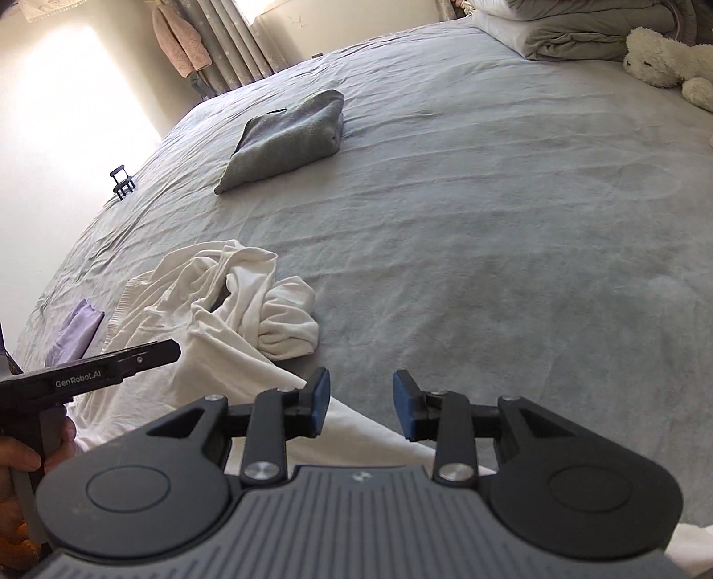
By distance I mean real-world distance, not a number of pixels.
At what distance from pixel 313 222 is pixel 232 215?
0.162m

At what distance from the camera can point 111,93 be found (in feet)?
4.792

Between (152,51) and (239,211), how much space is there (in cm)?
259.1

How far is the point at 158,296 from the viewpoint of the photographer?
0.372 m

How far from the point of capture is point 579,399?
0.151m

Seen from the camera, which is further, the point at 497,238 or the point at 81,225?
the point at 81,225

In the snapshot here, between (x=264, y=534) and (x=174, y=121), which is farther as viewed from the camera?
(x=174, y=121)

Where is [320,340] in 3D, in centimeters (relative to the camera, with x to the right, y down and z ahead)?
(-2.9, 3.3, 24.9)

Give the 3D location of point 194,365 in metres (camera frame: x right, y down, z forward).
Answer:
(-0.130, 0.055, 0.234)

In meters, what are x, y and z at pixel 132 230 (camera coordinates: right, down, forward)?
(-0.518, -0.149, 0.621)

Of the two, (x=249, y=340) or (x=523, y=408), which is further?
(x=249, y=340)

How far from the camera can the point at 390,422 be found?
18.9 centimetres

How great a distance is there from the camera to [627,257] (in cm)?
18.7

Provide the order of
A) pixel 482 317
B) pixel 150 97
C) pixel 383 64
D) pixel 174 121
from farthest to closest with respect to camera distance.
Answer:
pixel 174 121
pixel 150 97
pixel 383 64
pixel 482 317

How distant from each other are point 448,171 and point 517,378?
23.3cm

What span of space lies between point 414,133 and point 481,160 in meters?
0.125

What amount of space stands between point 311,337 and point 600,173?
0.311m

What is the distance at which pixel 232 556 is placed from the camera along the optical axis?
1.36 inches

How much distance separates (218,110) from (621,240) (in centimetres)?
153.1

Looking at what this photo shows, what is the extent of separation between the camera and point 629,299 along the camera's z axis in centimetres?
16.9

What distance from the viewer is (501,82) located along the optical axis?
0.435m

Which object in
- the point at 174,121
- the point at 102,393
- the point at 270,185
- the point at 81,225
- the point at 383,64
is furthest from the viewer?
the point at 174,121

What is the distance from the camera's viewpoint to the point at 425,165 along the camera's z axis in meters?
0.344
